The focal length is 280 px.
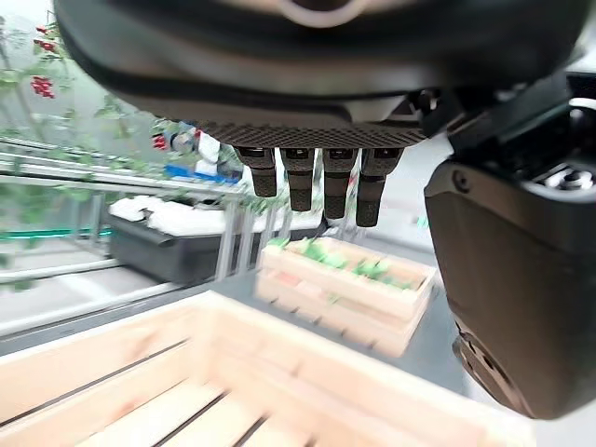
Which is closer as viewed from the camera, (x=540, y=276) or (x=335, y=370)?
(x=540, y=276)

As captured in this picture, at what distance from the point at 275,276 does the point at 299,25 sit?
0.738 metres

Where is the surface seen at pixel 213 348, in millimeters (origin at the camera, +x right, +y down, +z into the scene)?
(-142, 168, 410)

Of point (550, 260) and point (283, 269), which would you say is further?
point (283, 269)

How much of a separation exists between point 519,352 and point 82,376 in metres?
0.354

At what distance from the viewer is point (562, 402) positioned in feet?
0.261

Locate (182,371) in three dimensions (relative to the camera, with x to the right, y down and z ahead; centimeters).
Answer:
(-16.9, 18.2, 37.2)

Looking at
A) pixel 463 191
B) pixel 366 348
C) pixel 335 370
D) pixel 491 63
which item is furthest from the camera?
pixel 366 348

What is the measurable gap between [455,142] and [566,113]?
0.062 feet

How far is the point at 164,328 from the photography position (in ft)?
1.125

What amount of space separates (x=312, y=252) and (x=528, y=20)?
82.1 cm

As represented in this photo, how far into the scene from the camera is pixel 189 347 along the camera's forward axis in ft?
1.233

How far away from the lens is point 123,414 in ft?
1.006

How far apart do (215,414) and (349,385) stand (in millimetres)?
175

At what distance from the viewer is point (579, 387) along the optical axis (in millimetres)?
75

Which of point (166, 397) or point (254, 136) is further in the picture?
point (166, 397)

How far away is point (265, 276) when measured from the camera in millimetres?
775

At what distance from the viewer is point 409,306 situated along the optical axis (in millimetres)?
579

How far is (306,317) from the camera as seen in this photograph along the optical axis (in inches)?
27.54

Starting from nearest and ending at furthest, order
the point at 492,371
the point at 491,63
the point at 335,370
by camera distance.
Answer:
the point at 491,63, the point at 492,371, the point at 335,370

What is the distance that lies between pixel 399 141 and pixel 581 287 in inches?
2.21

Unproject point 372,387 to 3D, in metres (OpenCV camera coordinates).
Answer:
(0.070, 0.178, 0.326)

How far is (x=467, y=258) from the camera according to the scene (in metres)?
0.080
